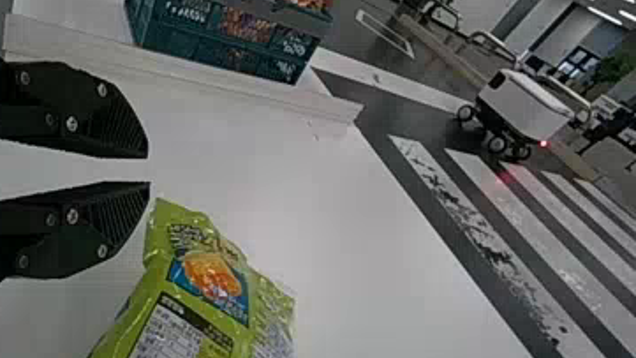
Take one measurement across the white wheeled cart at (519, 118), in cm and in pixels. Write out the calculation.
Physical size ≈ 79.3 cm
Endpoints: (487, 86), (543, 142)
Apparent size = √((543 − 487)² + (142 − 86)²) = 79 px
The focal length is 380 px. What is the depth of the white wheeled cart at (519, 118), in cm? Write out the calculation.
Depth = focal length × physical size ÷ apparent size = 380 × 79.3 ÷ 79 = 381.4 cm
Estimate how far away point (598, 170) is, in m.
5.172
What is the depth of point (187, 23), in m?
0.570
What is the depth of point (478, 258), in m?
2.204
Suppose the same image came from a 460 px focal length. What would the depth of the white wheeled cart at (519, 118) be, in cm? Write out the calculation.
Depth = focal length × physical size ÷ apparent size = 460 × 79.3 ÷ 79 = 461.7 cm
